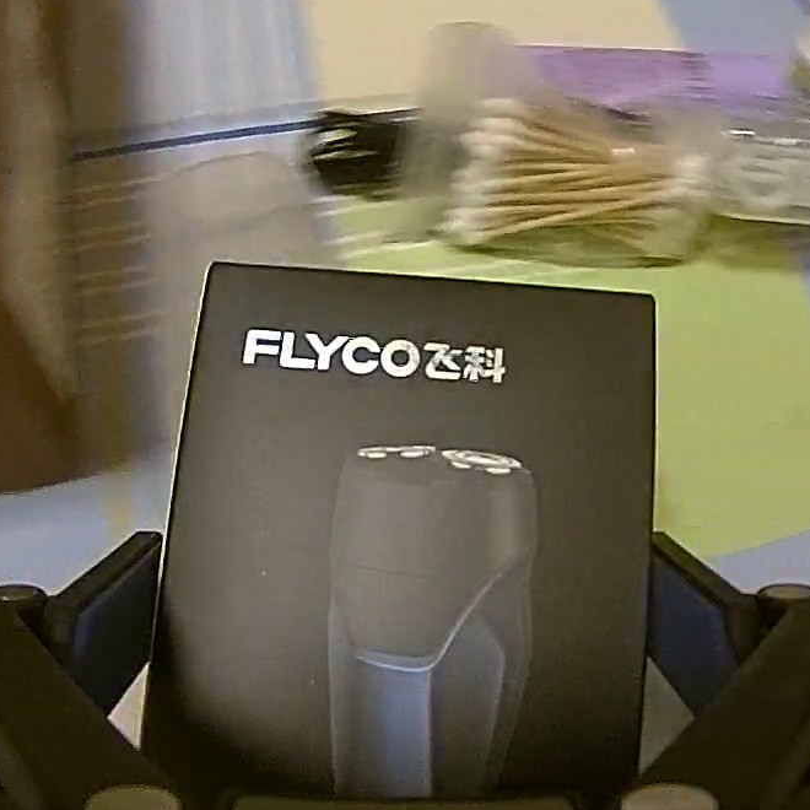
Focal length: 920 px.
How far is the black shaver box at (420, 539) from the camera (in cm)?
13.4
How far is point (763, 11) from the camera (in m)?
0.361
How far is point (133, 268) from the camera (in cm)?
27.2
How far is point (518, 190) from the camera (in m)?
0.265
